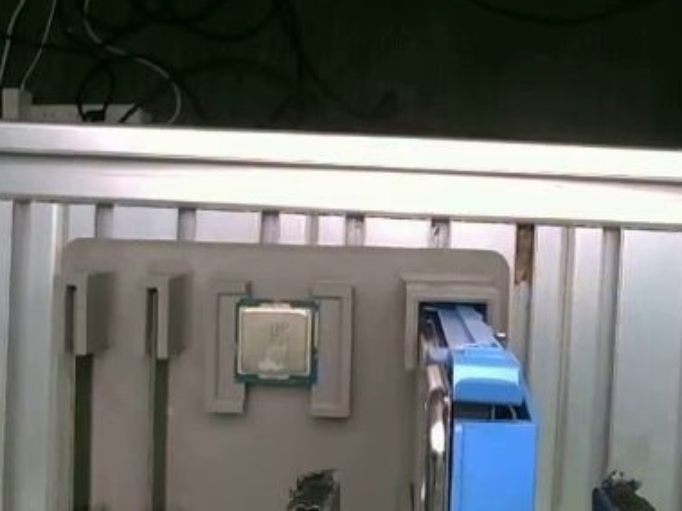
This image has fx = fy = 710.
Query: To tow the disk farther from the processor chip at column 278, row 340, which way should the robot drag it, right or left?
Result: Right
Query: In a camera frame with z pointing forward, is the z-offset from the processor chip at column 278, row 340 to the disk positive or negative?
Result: Negative
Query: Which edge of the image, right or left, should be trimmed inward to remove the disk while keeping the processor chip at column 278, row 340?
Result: Right
